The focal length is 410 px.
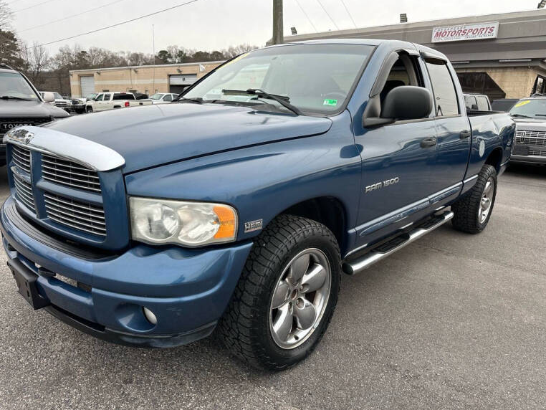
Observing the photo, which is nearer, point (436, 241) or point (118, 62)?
point (436, 241)

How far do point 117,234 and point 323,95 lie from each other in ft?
5.28

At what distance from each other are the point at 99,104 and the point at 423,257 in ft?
94.8

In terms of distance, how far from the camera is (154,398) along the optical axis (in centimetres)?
201

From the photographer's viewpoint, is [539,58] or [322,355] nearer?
[322,355]

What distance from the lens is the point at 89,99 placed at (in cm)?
3667

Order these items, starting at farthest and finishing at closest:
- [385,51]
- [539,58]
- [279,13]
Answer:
[539,58] → [279,13] → [385,51]

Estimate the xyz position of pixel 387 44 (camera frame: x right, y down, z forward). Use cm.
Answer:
(84, -118, 300)

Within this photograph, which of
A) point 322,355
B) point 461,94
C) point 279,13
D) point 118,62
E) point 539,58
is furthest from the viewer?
point 118,62

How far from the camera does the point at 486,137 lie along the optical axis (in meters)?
4.35

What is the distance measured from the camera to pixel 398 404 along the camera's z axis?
206cm

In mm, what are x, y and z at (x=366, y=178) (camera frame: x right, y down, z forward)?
(571, -160, 2493)

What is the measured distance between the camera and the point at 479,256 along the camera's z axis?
4.19m

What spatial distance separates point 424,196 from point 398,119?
90 centimetres

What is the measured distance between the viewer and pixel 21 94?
22.7 ft

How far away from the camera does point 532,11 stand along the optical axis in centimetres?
2035

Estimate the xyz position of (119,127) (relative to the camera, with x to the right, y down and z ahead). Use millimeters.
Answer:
(-782, -396, 2067)

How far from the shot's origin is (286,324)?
7.24 ft

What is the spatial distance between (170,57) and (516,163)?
78375 mm

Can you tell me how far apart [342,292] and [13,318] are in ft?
7.57

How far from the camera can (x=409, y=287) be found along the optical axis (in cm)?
340

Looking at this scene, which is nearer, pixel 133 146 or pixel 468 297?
pixel 133 146

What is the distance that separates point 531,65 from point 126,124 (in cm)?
2476
